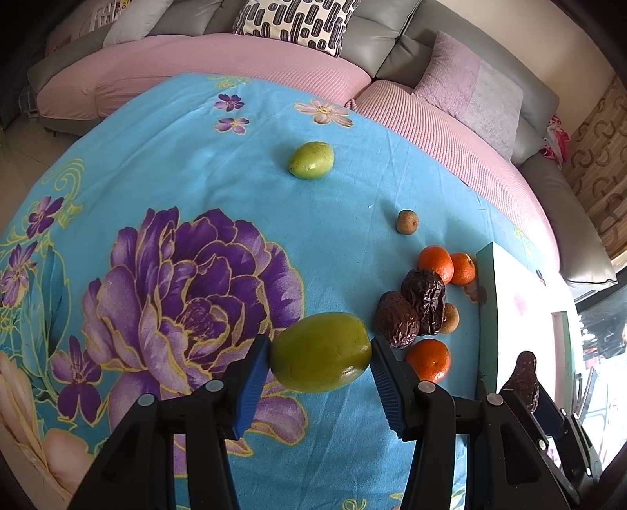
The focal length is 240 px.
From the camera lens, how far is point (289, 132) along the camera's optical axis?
25.0 cm

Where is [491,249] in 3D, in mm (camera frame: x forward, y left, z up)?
(229, -204, 32)

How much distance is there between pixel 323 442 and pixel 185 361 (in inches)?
4.01

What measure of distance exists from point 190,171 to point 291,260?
5.13 inches

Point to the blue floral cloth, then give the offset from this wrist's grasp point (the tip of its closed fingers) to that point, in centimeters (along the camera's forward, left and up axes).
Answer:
[196,188], offset (4.9, 10.5, 11.1)

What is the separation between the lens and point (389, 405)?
8.2 cm

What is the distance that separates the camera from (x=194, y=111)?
0.725 feet

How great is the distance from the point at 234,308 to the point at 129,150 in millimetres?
214

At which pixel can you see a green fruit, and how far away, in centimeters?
(320,351), 10.2 centimeters

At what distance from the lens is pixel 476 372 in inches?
7.44

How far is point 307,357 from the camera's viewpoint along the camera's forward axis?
102 millimetres

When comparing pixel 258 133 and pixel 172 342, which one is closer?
pixel 172 342

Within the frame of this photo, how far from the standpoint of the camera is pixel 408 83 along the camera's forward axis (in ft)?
2.043

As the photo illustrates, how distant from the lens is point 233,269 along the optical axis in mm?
161

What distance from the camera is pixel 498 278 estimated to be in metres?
0.209

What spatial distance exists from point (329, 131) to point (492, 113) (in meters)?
0.672

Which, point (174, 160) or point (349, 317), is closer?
point (349, 317)

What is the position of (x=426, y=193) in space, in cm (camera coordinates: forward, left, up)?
(28.0, -14.2, 10.9)

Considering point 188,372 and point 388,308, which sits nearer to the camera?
point 188,372
